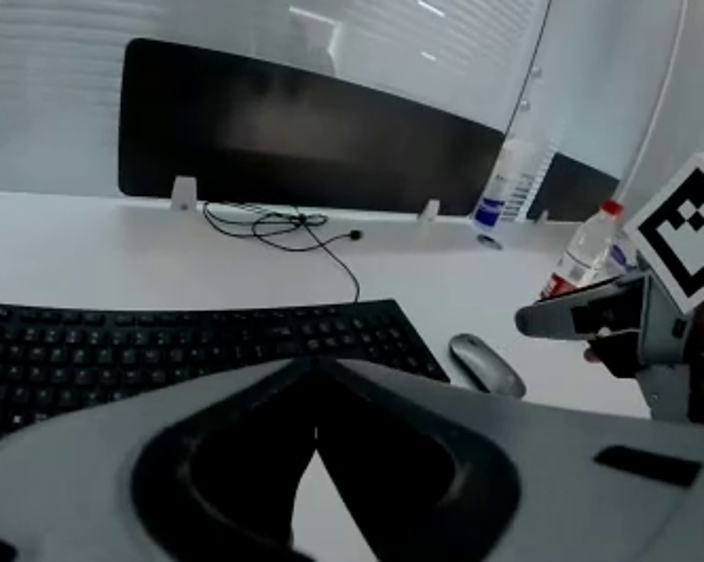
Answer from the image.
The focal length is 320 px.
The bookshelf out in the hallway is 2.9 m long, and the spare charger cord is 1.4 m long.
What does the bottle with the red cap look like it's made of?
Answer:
It looks like it's made of clear plastic.
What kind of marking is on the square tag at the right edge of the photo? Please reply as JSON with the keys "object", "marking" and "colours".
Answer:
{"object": "square tag", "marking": "blocky pattern inside a thick border", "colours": ["black", "white"]}
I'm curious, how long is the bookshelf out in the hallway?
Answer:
2.9 m long
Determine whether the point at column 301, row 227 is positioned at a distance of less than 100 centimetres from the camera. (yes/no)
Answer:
Yes.
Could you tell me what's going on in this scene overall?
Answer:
A gripper is held over a white desk with a black keyboard, a computer mouse and a loose black cable on it. A dark panel stands along the back of the desk in front of a glass wall, and there are bottles off to the right. Another gripper-like device with a black and white tag reaches in from the right side.
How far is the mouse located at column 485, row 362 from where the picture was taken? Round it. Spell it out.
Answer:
Thirty-seven centimetres.
